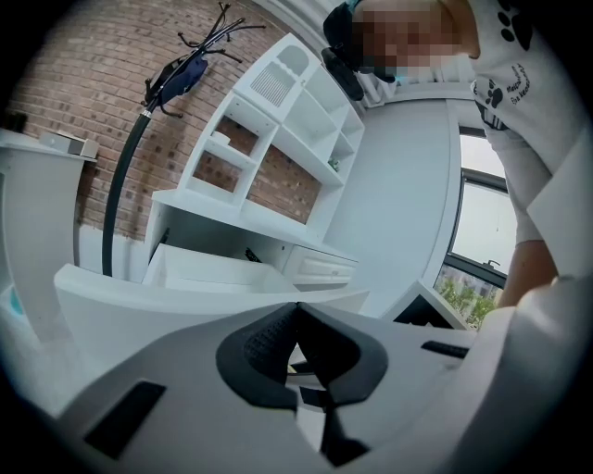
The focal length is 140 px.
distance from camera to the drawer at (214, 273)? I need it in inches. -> 14.8 inches
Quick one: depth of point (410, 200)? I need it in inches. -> 40.2 inches
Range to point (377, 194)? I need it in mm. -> 1248 millimeters
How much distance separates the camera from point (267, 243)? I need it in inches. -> 23.2 inches
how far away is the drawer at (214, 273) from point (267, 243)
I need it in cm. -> 25.8 centimeters
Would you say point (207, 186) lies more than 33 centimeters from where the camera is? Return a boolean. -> true
